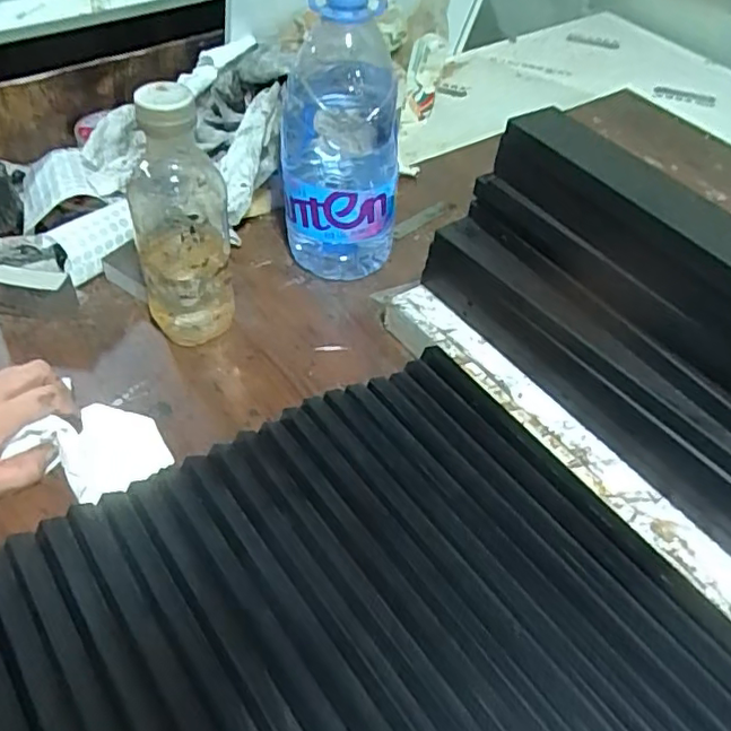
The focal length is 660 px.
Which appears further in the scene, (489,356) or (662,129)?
(662,129)

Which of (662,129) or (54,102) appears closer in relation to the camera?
(54,102)

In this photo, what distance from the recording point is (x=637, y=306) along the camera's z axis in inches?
16.52

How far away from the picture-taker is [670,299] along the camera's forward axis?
0.39 meters

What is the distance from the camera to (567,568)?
1.336 feet

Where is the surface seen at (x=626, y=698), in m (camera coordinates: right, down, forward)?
(0.140, 0.179, 0.363)

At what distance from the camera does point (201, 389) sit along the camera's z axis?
1.772 feet

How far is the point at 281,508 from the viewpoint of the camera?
16.90 inches

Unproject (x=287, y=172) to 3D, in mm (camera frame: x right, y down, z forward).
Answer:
(-71, -175, 597)

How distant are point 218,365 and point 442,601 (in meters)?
0.28

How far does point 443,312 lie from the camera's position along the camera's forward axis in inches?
21.73

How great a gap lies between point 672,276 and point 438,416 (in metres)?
0.18

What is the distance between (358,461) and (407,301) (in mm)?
167

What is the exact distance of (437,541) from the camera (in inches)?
16.49

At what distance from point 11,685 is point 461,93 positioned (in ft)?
2.63

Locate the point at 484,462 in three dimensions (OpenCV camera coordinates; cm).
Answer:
(8.0, 6.6, 45.3)

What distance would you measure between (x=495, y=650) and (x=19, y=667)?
0.26m

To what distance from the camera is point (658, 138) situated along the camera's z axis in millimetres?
799

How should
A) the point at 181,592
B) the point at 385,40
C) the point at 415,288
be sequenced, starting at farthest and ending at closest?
the point at 385,40 > the point at 415,288 > the point at 181,592

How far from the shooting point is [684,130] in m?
0.80

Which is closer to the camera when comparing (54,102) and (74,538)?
(74,538)

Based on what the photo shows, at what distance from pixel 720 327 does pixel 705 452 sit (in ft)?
0.25

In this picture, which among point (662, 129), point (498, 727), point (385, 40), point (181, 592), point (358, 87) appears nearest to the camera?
point (498, 727)
